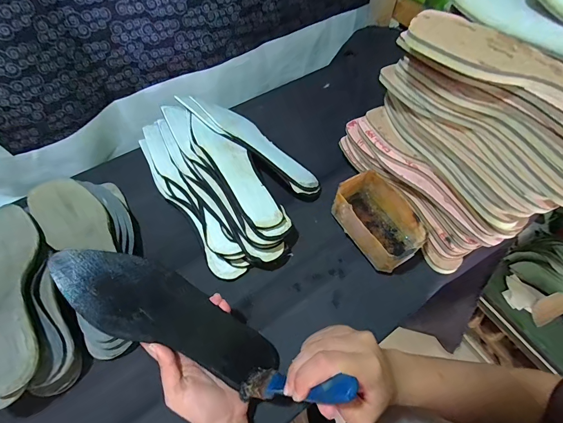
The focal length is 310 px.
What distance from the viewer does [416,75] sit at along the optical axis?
352 mm

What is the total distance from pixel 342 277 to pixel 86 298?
0.302 m

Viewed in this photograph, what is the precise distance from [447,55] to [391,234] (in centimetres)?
23.9

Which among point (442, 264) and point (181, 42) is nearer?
point (442, 264)

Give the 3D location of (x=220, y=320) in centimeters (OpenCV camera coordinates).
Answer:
(-6.6, 11.8, 33.7)

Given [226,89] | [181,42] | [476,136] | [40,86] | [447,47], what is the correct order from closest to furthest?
[447,47]
[476,136]
[40,86]
[181,42]
[226,89]

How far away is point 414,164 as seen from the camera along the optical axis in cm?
42.2

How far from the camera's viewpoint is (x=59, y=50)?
1.714 feet

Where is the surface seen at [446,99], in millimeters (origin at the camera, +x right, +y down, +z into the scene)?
(178, -121, 336)

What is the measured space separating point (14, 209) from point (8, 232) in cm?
3.3

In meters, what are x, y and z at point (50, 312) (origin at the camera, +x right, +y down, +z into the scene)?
(-0.262, 0.115, 0.354)

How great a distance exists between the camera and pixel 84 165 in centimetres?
69.0

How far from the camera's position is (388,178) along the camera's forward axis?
1.482 feet

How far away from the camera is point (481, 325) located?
0.866 m

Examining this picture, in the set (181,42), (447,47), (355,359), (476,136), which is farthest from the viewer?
(181,42)

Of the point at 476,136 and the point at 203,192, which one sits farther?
the point at 203,192

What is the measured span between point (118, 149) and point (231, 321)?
56.8 cm

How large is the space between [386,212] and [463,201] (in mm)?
102

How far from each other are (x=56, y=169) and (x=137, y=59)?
0.286 m

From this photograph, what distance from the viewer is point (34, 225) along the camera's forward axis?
40.8 centimetres

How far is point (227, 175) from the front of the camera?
429 mm

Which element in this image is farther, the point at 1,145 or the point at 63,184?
the point at 1,145

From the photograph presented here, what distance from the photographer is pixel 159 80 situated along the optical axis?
2.248 feet
